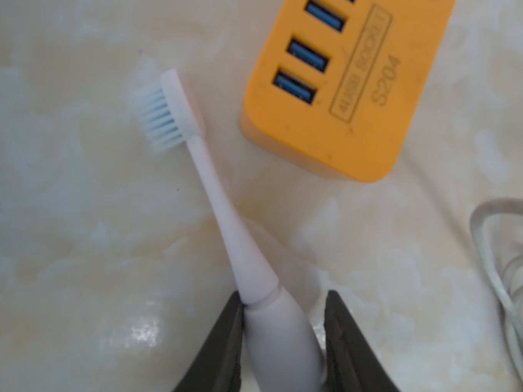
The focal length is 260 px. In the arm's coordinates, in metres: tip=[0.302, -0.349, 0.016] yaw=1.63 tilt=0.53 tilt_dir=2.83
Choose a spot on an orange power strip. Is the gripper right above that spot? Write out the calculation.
Orange power strip: at (380, 94)
Spot straight below the gripper: (286, 306)
Offset right in the picture ~ 0.023 m
Offset up in the picture ~ 0.068 m
Picture right, in the arm's axes = (cos(yaw), sin(yaw)) = (cos(1.63), sin(1.63)) = (-0.059, 0.998)
Picture up, in the arm's axes = (-sin(yaw), cos(yaw)) = (-0.998, -0.059)
Move = offset right * picture right + offset up * picture up = 0.023 * (-0.059, 0.998) + 0.068 * (-0.998, -0.059) = (-0.069, 0.019) m
Goal = tip + move = (0.302, -0.349) + (-0.069, 0.019) = (0.233, -0.330) m
Length of the move = sqrt((-0.069)**2 + 0.019**2) = 0.072 m
Lined up (within 0.02 m)? 0.072 >= 0.02, so no
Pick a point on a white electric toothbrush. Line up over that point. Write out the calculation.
White electric toothbrush: at (223, 222)
Spot straight below the gripper: (286, 306)
Offset right in the picture ~ -0.022 m
Offset up in the picture ~ 0.031 m
Picture right, in the arm's axes = (cos(yaw), sin(yaw)) = (cos(1.63), sin(1.63)) = (-0.059, 0.998)
Picture up, in the arm's axes = (-sin(yaw), cos(yaw)) = (-0.998, -0.059)
Move = offset right * picture right + offset up * picture up = -0.022 * (-0.059, 0.998) + 0.031 * (-0.998, -0.059) = (-0.030, -0.024) m
Goal = tip + move = (0.302, -0.349) + (-0.030, -0.024) = (0.272, -0.373) m
Length of the move = sqrt((-0.030)**2 + (-0.024)**2) = 0.038 m
Already lined up (within 0.02 m)? 0.038 >= 0.02, so no
